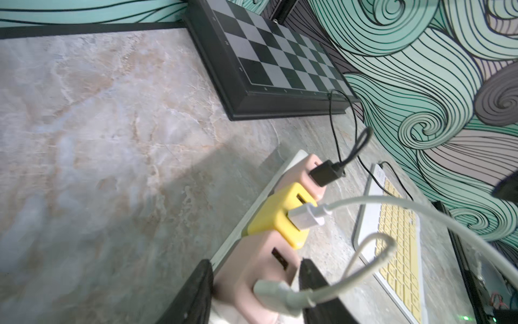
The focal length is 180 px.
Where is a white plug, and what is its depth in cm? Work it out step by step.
Position in the image: (306, 216)
Edges: (290, 220), (329, 210)
Apparent span = √((329 - 290)² + (220 - 210)²) = 40 px
Real span ≈ 2.5 cm
Distance = focal length × real span / apparent span = 180 × 2.5 / 40 = 11.2 cm
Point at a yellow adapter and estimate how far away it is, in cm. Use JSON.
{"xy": [270, 218], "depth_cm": 11.9}
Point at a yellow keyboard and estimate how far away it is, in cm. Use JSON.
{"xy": [400, 273], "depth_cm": 27.1}
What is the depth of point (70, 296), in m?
0.098
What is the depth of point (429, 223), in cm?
44.4
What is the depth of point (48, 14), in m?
0.167
